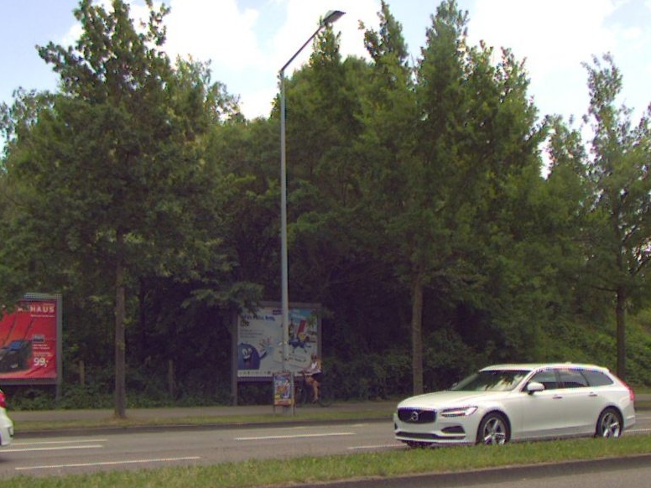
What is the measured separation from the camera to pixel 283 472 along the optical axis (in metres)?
8.00

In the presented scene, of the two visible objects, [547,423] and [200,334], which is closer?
[547,423]

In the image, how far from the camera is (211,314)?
28539 millimetres

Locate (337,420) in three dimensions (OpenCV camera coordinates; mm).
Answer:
(286, 4080, 19700)

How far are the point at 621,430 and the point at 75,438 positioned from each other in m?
9.24

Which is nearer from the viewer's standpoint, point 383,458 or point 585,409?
point 383,458

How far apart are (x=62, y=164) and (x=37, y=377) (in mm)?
7747

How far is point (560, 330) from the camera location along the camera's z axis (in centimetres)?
4506

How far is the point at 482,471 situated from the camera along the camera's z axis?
9531 mm

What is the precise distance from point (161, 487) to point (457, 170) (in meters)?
18.2

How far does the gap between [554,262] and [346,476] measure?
78.4 feet

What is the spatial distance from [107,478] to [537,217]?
21012mm

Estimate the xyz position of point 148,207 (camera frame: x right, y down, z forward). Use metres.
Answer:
(-4.17, -0.82, 19.30)

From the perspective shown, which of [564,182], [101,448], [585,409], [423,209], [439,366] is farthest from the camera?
[439,366]

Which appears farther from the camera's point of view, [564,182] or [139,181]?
[564,182]

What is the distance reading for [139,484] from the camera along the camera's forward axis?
722 centimetres

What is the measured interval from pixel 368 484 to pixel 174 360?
23083mm

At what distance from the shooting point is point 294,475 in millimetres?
8023

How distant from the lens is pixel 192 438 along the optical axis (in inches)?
577

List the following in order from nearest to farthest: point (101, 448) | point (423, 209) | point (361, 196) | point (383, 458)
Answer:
point (383, 458) → point (101, 448) → point (423, 209) → point (361, 196)

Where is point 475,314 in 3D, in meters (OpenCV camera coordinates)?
(7.09, 3.28, 40.58)

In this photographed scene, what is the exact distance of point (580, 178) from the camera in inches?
1218

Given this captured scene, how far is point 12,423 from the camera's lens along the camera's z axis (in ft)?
38.9
